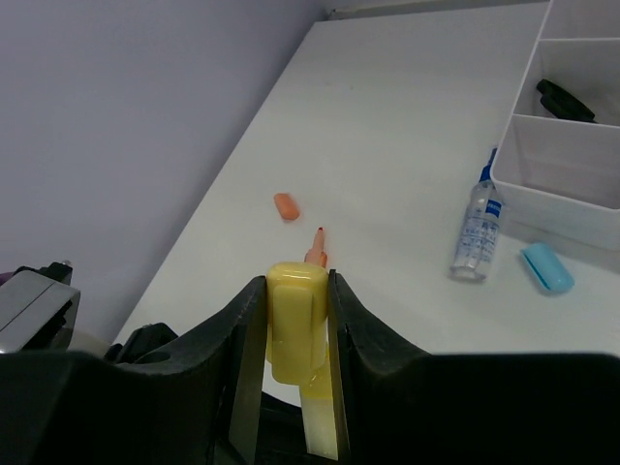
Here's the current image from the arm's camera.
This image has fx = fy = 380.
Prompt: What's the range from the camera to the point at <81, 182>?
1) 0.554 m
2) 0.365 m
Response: 1

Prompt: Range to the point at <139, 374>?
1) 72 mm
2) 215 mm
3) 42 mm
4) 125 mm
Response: 3

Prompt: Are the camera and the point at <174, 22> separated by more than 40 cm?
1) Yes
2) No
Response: 1

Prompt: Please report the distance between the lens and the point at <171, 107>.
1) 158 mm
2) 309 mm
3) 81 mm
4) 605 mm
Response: 4

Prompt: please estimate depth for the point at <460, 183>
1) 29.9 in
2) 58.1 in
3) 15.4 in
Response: 3

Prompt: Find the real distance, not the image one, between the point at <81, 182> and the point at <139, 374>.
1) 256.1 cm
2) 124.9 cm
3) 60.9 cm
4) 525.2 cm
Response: 3

